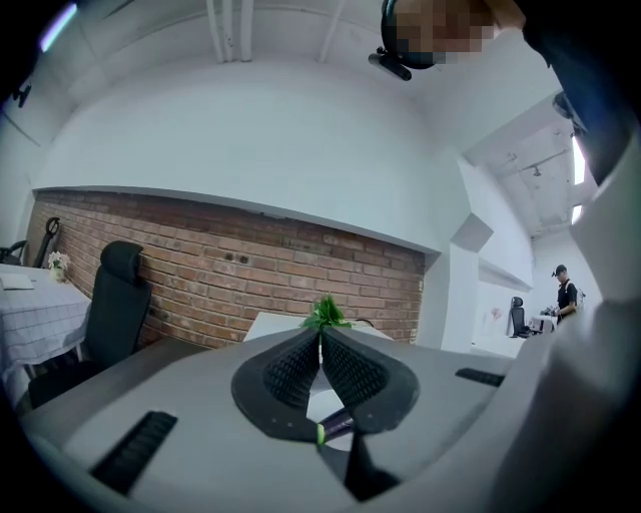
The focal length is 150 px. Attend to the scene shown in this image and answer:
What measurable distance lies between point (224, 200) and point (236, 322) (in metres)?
0.517

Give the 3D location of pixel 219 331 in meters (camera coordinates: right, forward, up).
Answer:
(-0.441, 0.551, -0.337)

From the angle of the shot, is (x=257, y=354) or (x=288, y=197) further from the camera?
(x=288, y=197)

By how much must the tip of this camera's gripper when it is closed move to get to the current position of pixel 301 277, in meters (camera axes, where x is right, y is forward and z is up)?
(-0.090, 0.566, -0.048)

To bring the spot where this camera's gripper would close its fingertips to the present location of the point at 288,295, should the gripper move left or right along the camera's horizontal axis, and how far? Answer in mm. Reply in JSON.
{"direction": "left", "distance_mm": 146}

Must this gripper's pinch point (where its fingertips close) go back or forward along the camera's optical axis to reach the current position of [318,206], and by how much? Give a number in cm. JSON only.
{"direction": "forward", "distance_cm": 48.6}

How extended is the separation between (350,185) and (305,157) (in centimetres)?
23.8

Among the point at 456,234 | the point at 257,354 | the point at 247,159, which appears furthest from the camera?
the point at 456,234

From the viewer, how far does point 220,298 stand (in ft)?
1.888

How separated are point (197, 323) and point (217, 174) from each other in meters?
0.647

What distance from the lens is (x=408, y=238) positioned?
691 millimetres

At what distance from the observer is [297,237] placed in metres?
0.694

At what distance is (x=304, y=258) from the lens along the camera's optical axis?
69.0 centimetres

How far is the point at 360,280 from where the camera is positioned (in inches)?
29.29

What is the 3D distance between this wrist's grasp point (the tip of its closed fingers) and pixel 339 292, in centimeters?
61.8

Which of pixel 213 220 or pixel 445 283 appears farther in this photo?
pixel 445 283

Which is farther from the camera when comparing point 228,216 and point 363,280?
point 363,280

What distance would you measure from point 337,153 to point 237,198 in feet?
1.663

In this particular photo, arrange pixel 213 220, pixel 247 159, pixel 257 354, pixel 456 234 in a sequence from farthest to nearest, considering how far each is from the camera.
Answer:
1. pixel 456 234
2. pixel 213 220
3. pixel 247 159
4. pixel 257 354

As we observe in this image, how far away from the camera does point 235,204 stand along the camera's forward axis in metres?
0.571

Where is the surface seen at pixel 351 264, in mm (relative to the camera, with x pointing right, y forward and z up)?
(155, 743, -47)

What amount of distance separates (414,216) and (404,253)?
230mm

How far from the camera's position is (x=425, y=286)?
83.4cm

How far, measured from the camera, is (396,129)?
827mm

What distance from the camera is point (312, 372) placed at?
0.093 meters

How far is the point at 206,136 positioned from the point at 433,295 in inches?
58.56

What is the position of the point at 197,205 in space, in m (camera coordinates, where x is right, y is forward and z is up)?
(-0.586, 0.589, 0.234)
